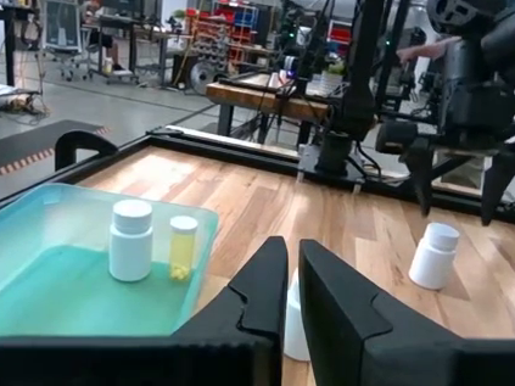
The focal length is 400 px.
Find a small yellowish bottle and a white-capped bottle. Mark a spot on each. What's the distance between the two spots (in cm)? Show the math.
Small yellowish bottle: pixel (182, 223), depth ≈ 38.1 cm
White-capped bottle: pixel (130, 231), depth ≈ 36.5 cm
Difference across the image ≈ 4.5 cm
Depth difference = 38.1 - 36.5 = 1.6 cm
Straight-line distance = sqrt(difference across the image^2 + depth difference^2) = sqrt(4.5^2 + 1.6^2) = 4.8 cm
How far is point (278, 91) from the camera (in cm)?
183.7
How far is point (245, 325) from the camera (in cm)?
6.1
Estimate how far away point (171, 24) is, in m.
5.151
